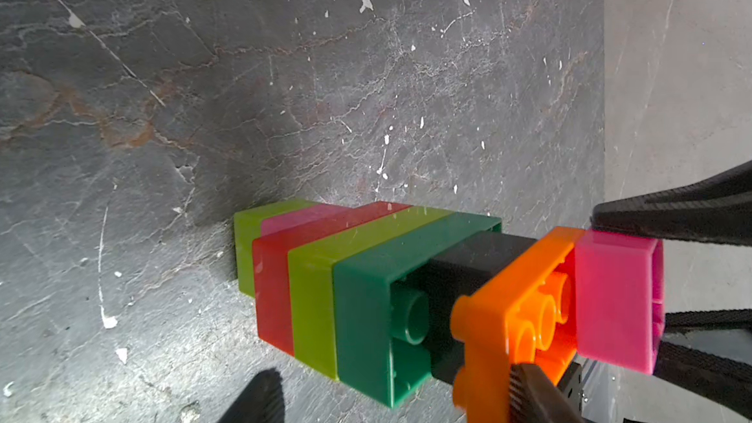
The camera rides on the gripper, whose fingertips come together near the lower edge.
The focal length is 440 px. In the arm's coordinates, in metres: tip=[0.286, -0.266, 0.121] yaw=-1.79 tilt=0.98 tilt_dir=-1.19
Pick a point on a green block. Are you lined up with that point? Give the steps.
Green block: pixel (378, 302)
Where the gripper would land, going straight down: (171, 300)
Error right in the image: about 0.006 m
Error up in the image: about 0.017 m
Image right, in the arm's axes = (cos(yaw), sin(yaw)) = (cos(-1.79), sin(-1.79)) = (-0.217, -0.976)
Image up, in the arm's axes = (-sin(yaw), cos(yaw)) = (0.976, -0.217)
Move = error right * image right + error up * image up = 0.006 * (-0.217, -0.976) + 0.017 * (0.976, -0.217) = (0.015, -0.010) m
Target = tip + move = (0.286, -0.266) + (0.015, -0.010) = (0.301, -0.276) m
Distance to move = sqrt(0.015^2 + (-0.010)^2) = 0.018 m
Lined up (within 0.02 m)? 0.018 < 0.02, so yes
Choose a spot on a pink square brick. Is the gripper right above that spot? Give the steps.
Pink square brick: pixel (619, 264)
Where the gripper would land, going straight down: (171, 300)
Error right in the image: about 0.051 m
Error up in the image: about 0.024 m
Image right, in the arm's axes = (cos(yaw), sin(yaw)) = (cos(-1.79), sin(-1.79)) = (-0.217, -0.976)
Image up, in the arm's axes = (-sin(yaw), cos(yaw)) = (0.976, -0.217)
Move = error right * image right + error up * image up = 0.051 * (-0.217, -0.976) + 0.024 * (0.976, -0.217) = (0.012, -0.055) m
Target = tip + move = (0.286, -0.266) + (0.012, -0.055) = (0.298, -0.321) m
Distance to move = sqrt(0.012^2 + (-0.055)^2) = 0.056 m
Lined up (within 0.02 m)? 0.056 >= 0.02, so no
